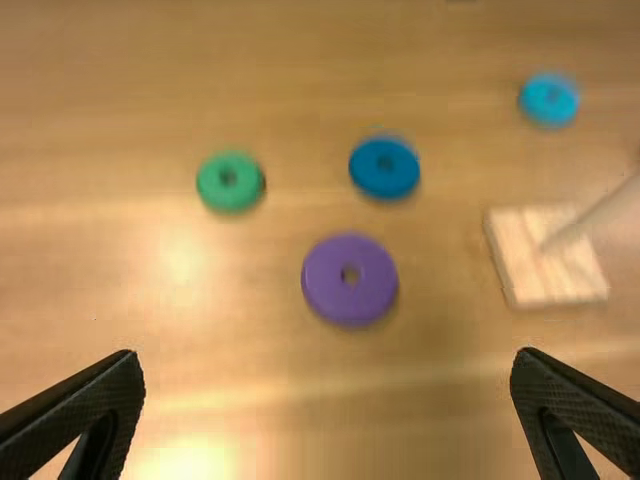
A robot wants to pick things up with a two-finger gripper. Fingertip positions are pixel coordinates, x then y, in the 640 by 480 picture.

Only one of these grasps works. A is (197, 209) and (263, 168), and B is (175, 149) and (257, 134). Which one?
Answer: A

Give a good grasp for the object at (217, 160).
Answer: [[186, 196], [273, 178]]

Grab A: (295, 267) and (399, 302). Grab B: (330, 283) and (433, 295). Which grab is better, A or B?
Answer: A

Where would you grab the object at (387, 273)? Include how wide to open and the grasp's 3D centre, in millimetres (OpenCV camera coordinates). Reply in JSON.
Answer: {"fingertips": [[297, 262], [399, 304]], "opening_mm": 90, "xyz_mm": [20, 37, 320]}

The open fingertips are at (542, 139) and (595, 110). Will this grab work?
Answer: No

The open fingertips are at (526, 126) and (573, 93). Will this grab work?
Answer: Yes

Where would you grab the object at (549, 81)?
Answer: [[513, 87], [577, 125]]

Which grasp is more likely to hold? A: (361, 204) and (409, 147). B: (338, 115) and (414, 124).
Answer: A

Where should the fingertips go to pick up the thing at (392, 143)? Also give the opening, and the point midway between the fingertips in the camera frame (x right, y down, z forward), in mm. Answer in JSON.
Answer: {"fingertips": [[339, 158], [427, 188]], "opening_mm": 87, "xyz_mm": [56, -61, 370]}

